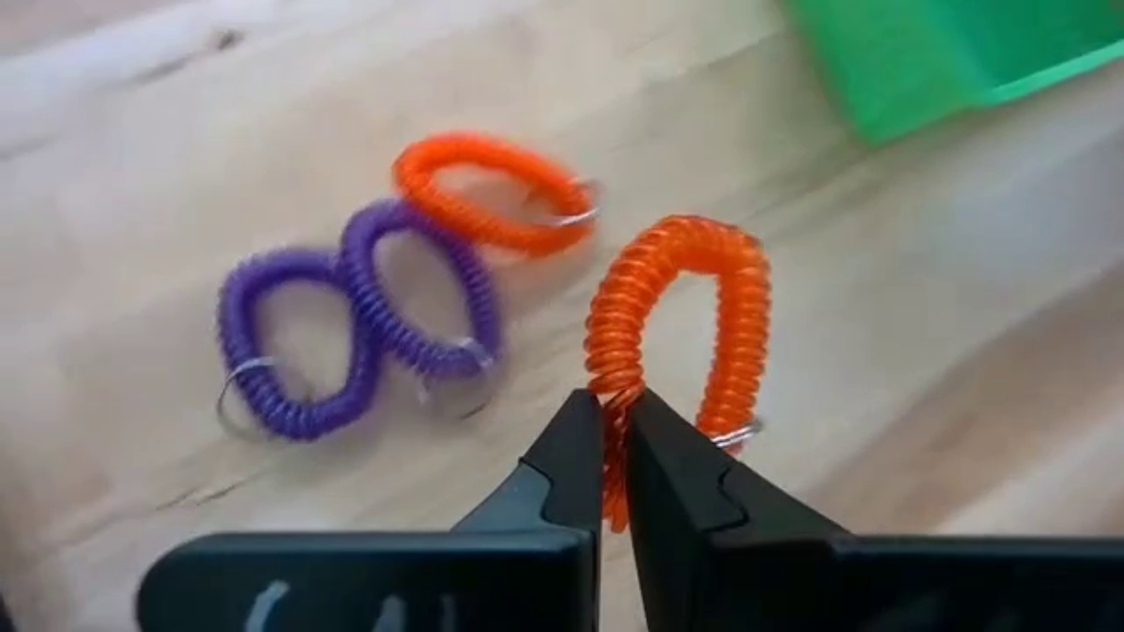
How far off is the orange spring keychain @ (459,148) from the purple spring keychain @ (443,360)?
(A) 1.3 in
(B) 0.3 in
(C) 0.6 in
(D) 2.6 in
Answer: (D) 2.6 in
